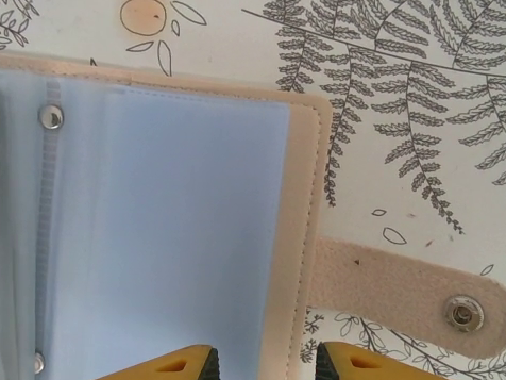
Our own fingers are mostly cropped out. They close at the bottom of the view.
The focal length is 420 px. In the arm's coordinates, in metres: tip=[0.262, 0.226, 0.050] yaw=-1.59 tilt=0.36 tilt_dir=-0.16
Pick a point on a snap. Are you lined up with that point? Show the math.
Snap: at (465, 314)
Spot straight below the gripper: (262, 316)
Error right in the image ~ 0.066 m
Error up in the image ~ -0.004 m
Image right, in the arm's axes = (cos(yaw), sin(yaw)) = (cos(-1.59), sin(-1.59)) = (-0.019, -1.000)
Image up, in the arm's axes = (-sin(yaw), cos(yaw)) = (1.000, -0.019)
Move = error right * image right + error up * image up = 0.066 * (-0.019, -1.000) + (-0.004) * (1.000, -0.019) = (-0.005, -0.066) m
Goal = tip + move = (0.262, 0.226) + (-0.005, -0.066) = (0.257, 0.160) m
Distance to move = sqrt((-0.005)**2 + (-0.066)**2) = 0.066 m
Lined up (within 0.02 m)? 0.066 >= 0.02, so no
